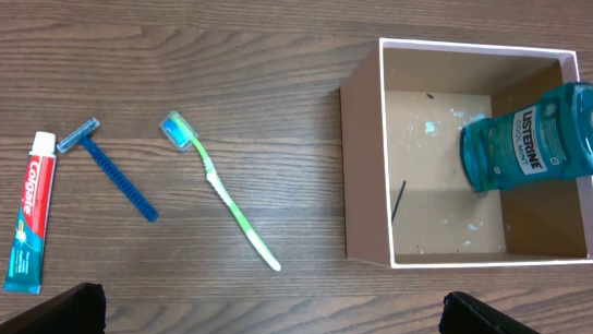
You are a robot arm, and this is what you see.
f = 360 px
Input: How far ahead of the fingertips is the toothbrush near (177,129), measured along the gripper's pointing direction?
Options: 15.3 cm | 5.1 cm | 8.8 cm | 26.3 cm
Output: 26.3 cm
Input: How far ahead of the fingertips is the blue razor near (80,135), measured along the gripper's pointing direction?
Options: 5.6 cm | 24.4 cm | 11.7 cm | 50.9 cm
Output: 24.4 cm
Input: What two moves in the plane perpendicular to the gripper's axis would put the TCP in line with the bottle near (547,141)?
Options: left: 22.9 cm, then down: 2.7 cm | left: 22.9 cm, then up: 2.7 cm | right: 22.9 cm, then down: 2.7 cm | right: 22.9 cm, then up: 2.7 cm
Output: right: 22.9 cm, then down: 2.7 cm
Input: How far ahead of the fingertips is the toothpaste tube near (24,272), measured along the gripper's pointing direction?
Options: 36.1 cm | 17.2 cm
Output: 17.2 cm
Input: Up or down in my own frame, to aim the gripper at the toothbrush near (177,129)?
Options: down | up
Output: down
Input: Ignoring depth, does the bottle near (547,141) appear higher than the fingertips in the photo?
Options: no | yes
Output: yes
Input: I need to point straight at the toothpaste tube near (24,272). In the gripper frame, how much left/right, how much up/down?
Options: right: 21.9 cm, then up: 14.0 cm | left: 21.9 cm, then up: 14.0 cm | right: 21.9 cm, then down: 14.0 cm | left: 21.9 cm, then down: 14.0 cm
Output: left: 21.9 cm, then down: 14.0 cm
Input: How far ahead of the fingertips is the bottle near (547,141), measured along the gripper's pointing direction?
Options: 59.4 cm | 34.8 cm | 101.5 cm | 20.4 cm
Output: 20.4 cm
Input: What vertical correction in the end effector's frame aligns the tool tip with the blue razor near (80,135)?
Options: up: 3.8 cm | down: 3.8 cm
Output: down: 3.8 cm
